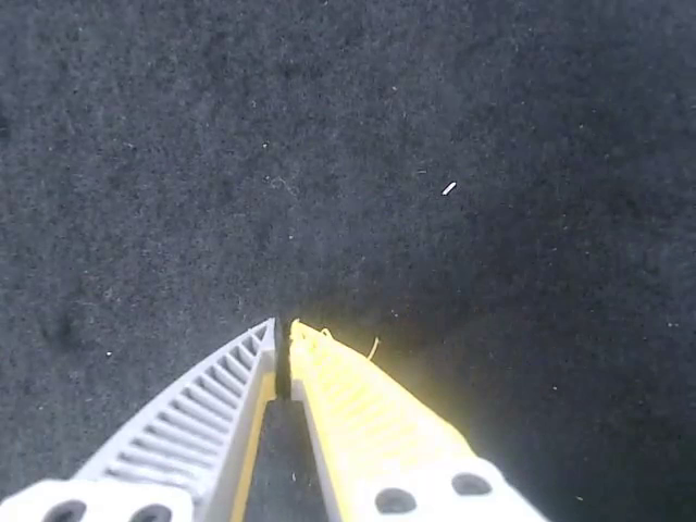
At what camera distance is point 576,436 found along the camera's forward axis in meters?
0.128

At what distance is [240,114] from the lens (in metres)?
0.142

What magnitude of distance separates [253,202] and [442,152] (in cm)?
5.4

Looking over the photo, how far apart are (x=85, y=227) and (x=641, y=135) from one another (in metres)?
0.156

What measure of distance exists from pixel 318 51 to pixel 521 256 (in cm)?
8.0

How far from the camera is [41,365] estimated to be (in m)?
0.143

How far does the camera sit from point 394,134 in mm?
138

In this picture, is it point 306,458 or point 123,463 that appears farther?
point 306,458

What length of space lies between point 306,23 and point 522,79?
6.2 cm

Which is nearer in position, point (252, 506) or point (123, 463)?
point (123, 463)

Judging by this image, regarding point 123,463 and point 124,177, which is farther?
point 124,177

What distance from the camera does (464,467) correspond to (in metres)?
0.078

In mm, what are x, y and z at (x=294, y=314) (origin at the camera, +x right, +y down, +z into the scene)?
(-11, 17, 137)

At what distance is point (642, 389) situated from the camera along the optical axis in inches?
5.02

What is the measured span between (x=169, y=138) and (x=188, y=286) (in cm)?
4.3

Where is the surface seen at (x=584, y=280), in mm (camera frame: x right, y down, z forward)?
(65, 7, 130)

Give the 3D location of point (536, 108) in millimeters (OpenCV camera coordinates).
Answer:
(55, -39, 135)

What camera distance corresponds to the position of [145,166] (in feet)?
0.470

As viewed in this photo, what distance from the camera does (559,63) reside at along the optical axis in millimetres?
135

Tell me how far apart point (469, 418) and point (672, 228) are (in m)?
0.073

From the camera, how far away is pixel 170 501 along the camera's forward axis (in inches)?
2.72
